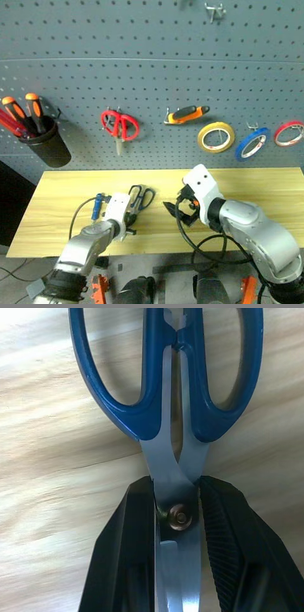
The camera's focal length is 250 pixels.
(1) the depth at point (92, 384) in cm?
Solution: Somewhere near 9.1 cm.
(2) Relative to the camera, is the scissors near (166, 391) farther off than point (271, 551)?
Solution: yes
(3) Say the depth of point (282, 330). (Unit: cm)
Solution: I'd estimate 10.9 cm.
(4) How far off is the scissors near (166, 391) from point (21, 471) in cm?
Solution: Around 6.8 cm, point to point.
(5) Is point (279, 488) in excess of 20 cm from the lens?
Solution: no
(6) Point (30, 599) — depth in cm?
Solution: It's roughly 10.4 cm from the lens.
